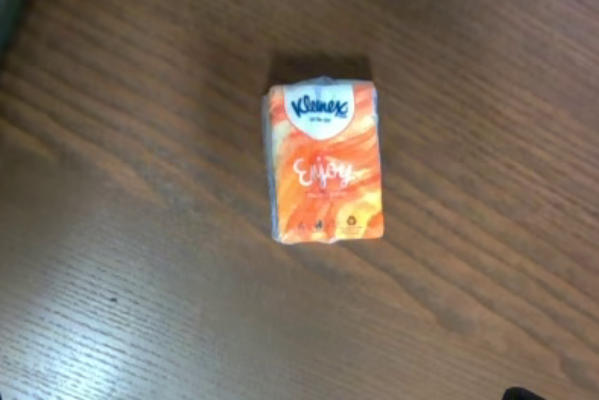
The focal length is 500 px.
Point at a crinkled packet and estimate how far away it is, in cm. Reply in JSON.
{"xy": [321, 111], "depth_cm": 23.1}
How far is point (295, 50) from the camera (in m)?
0.25
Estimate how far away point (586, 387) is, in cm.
28.6
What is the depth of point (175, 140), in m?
0.25
